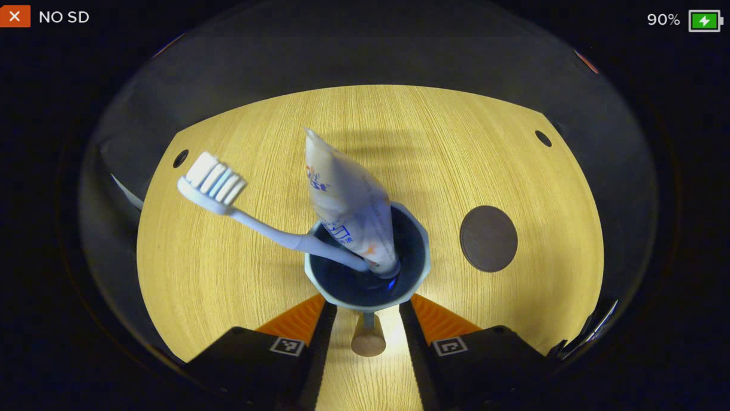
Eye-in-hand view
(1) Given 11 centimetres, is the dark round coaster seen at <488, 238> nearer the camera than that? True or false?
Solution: False
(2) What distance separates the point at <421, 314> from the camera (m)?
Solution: I'd say 0.102 metres.
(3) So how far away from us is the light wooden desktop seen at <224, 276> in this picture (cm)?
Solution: Maybe 21.8 centimetres.
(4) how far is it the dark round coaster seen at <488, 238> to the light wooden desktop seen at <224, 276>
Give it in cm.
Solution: About 40.7 centimetres, straight-line.
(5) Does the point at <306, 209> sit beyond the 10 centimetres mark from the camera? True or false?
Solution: True
